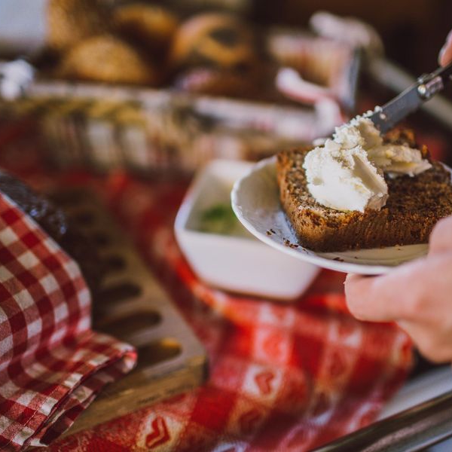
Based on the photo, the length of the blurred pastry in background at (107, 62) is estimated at 3.8 inches.
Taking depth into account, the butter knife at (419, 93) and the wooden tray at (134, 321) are 10.6 inches apart.
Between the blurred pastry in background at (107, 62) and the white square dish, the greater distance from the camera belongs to the blurred pastry in background.
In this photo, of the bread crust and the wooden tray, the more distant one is the wooden tray.
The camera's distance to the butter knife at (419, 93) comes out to 17.1 inches.
